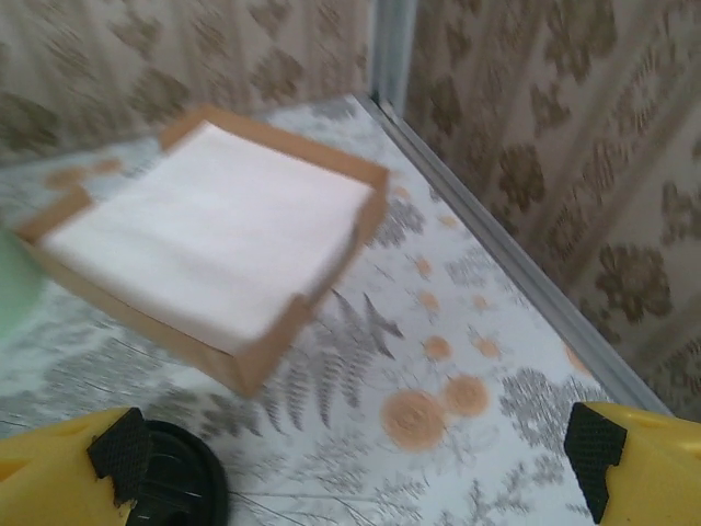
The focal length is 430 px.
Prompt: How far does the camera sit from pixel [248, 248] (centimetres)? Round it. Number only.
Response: 32

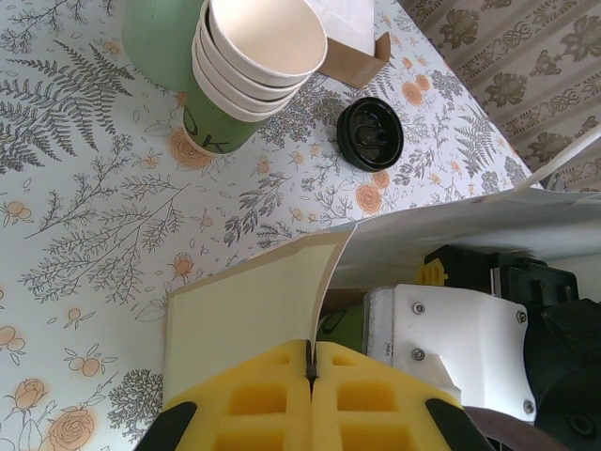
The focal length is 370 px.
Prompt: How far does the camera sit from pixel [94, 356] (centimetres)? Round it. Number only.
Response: 28

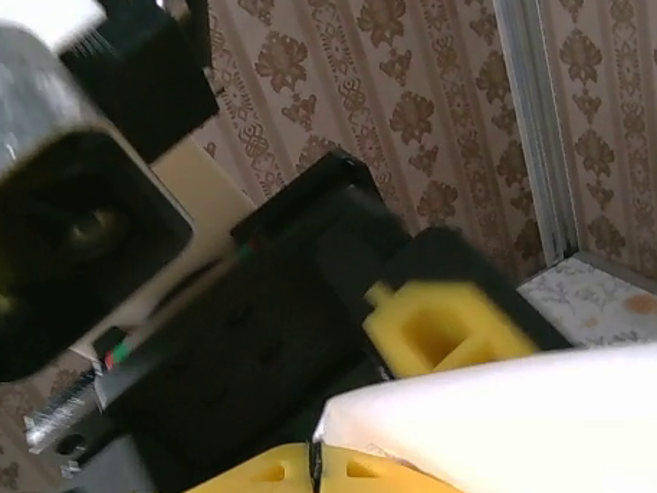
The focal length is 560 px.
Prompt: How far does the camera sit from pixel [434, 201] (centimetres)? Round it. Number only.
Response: 83

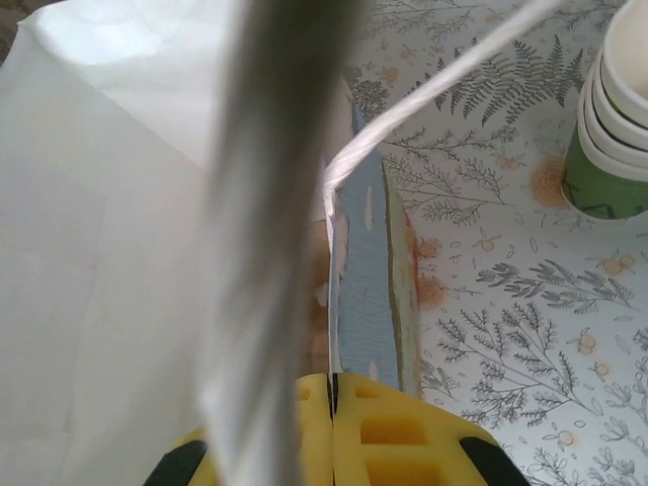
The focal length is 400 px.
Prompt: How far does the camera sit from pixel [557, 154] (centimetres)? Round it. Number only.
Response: 33

